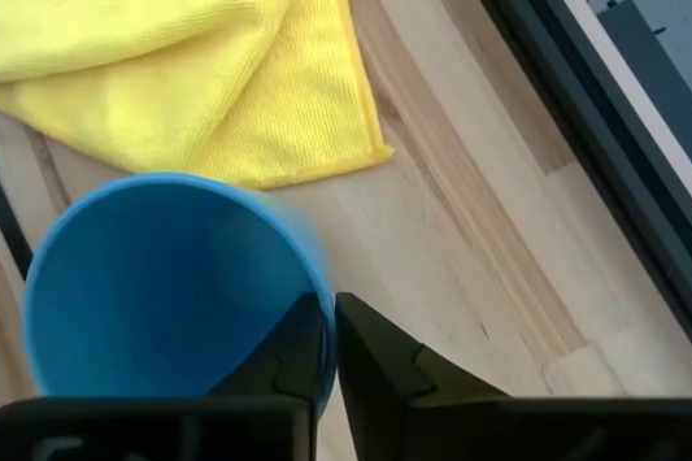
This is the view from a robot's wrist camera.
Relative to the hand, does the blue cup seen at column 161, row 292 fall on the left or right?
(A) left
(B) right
A
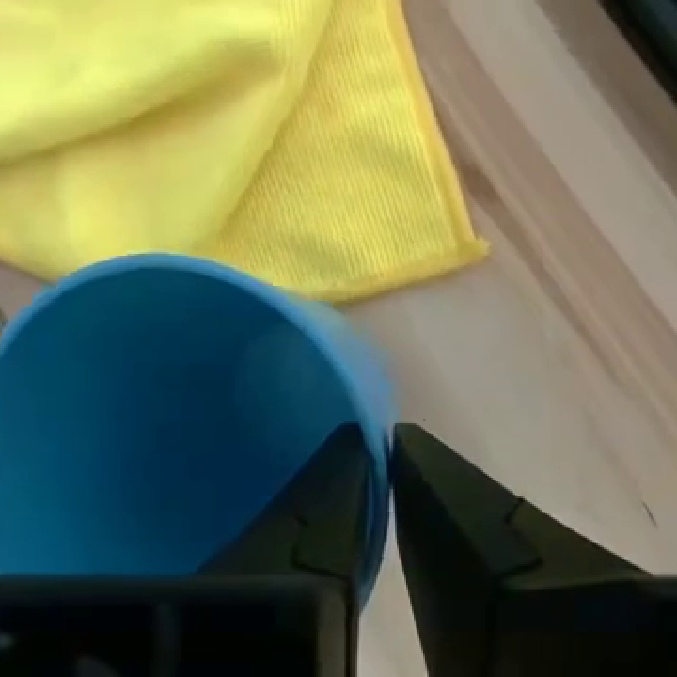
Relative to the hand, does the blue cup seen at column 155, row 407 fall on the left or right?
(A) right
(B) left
B
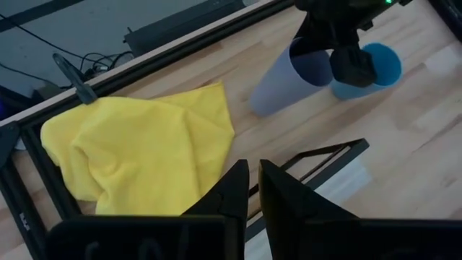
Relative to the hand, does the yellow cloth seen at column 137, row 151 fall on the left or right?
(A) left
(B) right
A
